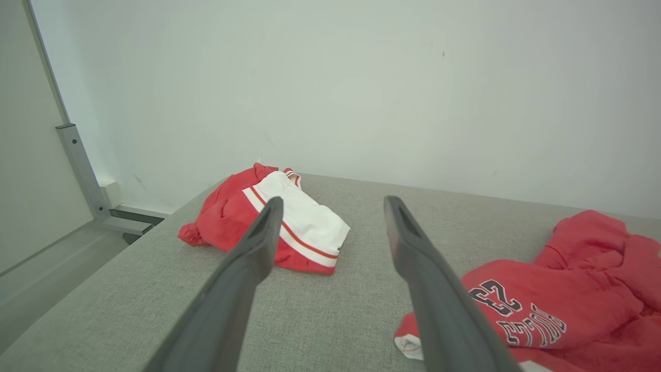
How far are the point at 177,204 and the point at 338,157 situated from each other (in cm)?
56.9

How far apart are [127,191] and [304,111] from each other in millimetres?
698

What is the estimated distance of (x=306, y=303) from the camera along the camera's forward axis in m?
0.241

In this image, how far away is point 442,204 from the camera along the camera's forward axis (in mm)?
414

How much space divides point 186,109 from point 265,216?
2.420 feet

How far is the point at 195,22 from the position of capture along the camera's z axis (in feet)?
1.909

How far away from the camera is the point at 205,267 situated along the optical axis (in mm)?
280

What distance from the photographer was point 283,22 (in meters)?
0.553

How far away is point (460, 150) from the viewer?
60.2 cm

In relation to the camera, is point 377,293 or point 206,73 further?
point 206,73

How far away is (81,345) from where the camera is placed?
0.669 feet

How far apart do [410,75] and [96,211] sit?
1.000 metres

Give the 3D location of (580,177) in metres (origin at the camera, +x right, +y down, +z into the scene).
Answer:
(0.605, -0.050, 0.577)

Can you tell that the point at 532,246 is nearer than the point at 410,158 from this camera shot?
Yes

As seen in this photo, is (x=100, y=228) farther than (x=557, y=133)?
Yes

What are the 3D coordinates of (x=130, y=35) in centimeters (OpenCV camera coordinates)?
(-52.1, -42.4, 62.0)

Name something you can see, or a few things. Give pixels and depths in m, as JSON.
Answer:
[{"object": "clothing", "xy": [301, 216], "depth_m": 0.299}, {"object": "metal frame post", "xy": [77, 165], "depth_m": 0.701}, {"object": "garment", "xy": [557, 305], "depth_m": 0.198}]

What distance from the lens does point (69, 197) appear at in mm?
703
